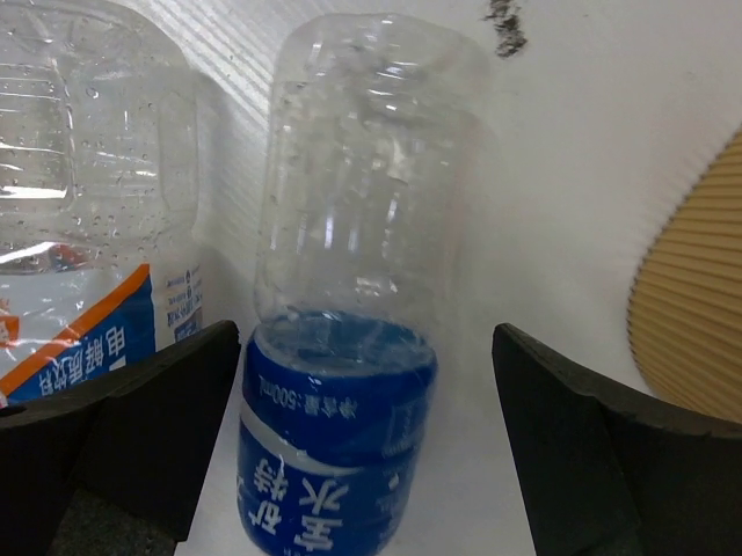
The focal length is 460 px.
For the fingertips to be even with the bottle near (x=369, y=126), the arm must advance 2.9 in.
